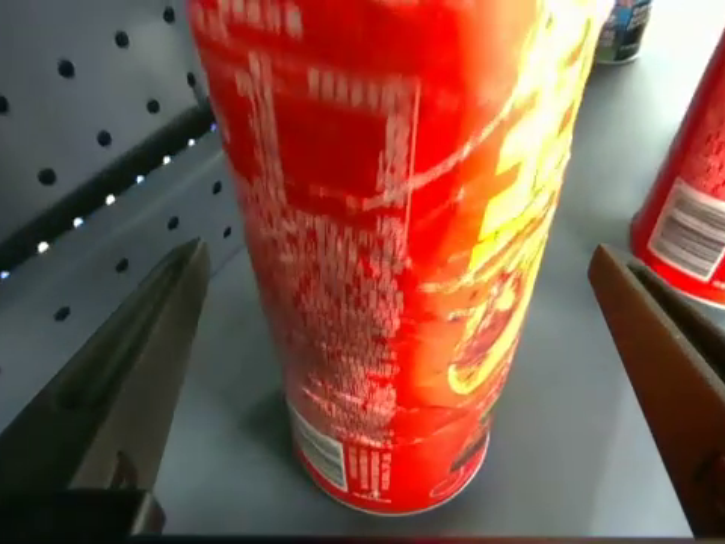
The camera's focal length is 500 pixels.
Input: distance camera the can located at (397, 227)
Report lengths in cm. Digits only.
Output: 7.6
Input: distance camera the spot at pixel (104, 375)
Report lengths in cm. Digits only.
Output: 8.3
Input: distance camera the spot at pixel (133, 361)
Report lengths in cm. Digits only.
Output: 8.5
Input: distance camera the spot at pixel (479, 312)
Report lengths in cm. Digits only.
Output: 9.2
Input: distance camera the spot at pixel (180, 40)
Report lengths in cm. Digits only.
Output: 18.5
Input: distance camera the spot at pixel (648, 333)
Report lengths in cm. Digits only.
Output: 9.8
